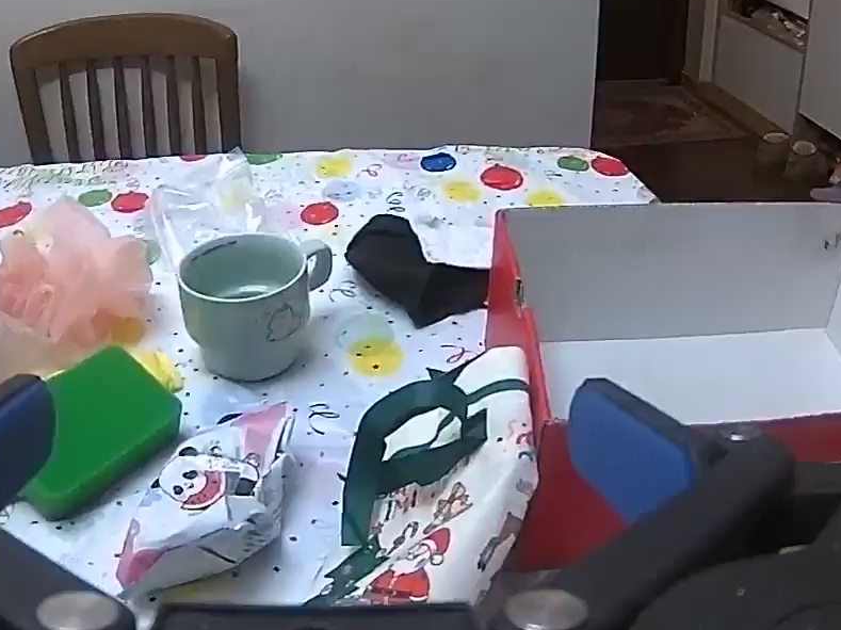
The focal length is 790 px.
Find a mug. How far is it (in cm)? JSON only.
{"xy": [228, 273], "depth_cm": 57.4}
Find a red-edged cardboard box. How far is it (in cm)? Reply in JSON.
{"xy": [791, 321], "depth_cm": 52.9}
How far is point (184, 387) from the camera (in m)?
0.54
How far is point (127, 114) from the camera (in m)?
1.54
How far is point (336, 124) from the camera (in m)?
1.60
